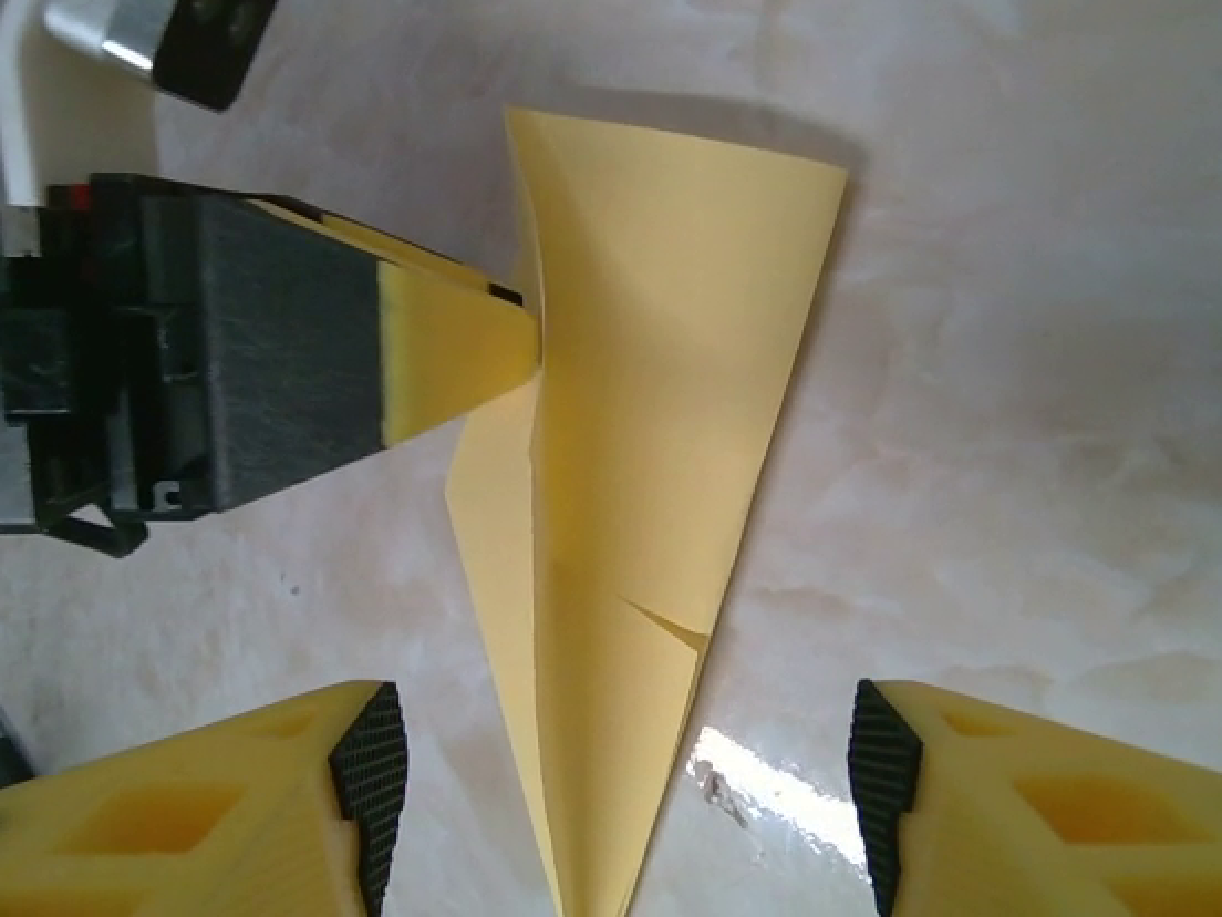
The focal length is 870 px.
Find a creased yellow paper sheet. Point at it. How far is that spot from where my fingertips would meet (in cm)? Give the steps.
Where the fingertips would meet: at (630, 724), depth: about 9.3 cm
Creased yellow paper sheet: at (603, 486), depth: about 20.7 cm
Forward = object depth - fingertip depth = 20.7 - 9.3 = 11.4 cm
Right of the fingertips: about -0.6 cm
Down from the fingertips: about -1.4 cm
Distance = sqrt(forward^2 + right^2 + down^2) = sqrt(11.4^2 + (-0.6)^2 + (-1.4)^2) = 11.5 cm
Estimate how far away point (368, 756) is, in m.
0.084
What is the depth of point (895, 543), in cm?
16.4
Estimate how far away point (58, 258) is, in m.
0.162
